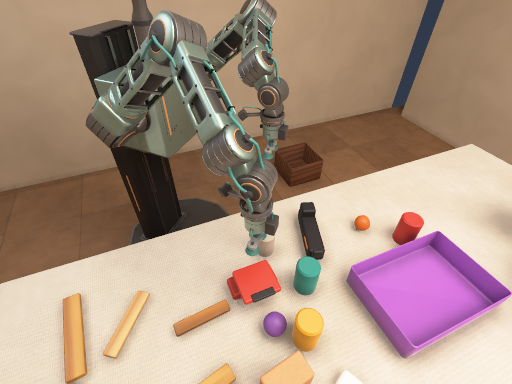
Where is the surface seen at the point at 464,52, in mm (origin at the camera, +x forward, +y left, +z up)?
(2350, -1730, 1157)

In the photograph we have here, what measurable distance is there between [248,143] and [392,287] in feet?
1.924

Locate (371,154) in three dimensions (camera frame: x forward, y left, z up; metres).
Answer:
(2.529, -1.031, 0.335)

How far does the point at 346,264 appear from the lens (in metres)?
0.828

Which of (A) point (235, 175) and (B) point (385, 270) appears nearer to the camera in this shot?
(A) point (235, 175)

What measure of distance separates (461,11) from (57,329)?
10.578ft

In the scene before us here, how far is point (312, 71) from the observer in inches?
100.02

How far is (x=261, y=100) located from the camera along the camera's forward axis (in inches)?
29.50

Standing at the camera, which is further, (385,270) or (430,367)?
(385,270)

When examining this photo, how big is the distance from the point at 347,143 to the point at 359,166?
1.184ft

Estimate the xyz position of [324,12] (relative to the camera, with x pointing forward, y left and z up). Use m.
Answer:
(2.251, -0.544, 1.426)

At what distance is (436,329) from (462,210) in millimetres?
501

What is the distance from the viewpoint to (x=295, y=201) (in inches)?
40.34

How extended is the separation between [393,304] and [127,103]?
843 mm

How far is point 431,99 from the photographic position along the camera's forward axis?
2720 millimetres

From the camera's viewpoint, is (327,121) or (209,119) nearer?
(209,119)

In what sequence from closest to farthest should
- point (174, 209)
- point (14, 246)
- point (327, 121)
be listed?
point (174, 209), point (14, 246), point (327, 121)

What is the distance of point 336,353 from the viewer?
649mm

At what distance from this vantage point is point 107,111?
0.713 meters

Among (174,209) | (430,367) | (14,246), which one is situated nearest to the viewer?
(430,367)

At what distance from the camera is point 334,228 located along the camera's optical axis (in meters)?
0.930

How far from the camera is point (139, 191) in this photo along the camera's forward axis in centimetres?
121.9

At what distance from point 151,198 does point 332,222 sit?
801 millimetres
